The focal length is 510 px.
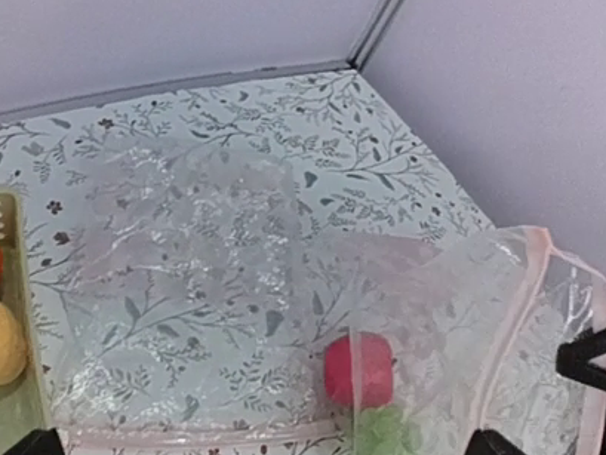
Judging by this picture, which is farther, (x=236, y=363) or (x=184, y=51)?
(x=184, y=51)

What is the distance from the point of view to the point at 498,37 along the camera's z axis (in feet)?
2.44

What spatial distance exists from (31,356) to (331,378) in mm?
270

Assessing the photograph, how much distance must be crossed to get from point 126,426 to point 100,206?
235mm

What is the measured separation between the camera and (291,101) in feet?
2.49

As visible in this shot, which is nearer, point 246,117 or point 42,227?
point 42,227

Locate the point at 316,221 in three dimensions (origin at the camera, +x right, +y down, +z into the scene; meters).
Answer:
(0.017, -0.007, 0.629)

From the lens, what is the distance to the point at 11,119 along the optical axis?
522 millimetres

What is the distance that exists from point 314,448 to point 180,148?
1.253ft

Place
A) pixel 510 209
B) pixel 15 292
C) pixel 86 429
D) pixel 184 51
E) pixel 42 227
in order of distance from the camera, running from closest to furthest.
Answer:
pixel 86 429 → pixel 15 292 → pixel 42 227 → pixel 184 51 → pixel 510 209

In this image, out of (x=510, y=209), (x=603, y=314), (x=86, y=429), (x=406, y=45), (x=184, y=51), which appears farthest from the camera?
(x=406, y=45)

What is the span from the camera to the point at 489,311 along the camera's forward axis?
0.767 ft

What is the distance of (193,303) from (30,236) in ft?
0.59

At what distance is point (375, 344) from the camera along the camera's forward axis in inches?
18.29

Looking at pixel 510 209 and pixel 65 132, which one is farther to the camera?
pixel 510 209

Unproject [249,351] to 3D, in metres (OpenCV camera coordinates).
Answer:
(-0.051, 0.123, 0.486)

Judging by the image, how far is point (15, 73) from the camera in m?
0.51

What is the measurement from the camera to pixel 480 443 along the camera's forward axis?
0.09 meters

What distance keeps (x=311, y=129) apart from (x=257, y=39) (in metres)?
0.17

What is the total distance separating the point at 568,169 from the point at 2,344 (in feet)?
2.55

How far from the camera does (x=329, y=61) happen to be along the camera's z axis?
35.28 inches

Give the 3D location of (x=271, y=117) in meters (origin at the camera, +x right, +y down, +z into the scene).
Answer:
(-0.044, -0.158, 0.714)

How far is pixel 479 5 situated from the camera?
74.9cm
